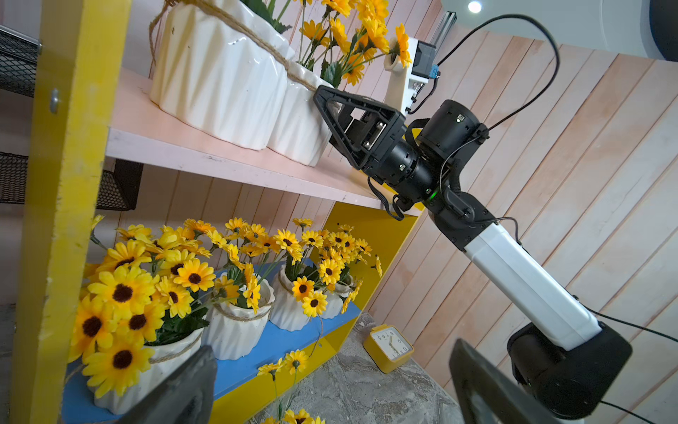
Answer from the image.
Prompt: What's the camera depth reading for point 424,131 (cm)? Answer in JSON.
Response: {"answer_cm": 30.3}

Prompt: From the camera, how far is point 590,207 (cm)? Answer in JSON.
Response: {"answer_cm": 58.9}

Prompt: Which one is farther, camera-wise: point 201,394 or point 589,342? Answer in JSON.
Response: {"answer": "point 589,342"}

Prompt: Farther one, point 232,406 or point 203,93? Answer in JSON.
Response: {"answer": "point 232,406"}

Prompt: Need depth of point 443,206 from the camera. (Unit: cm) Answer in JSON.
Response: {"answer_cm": 30.3}

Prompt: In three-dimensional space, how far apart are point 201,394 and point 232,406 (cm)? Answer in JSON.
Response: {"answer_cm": 41.5}

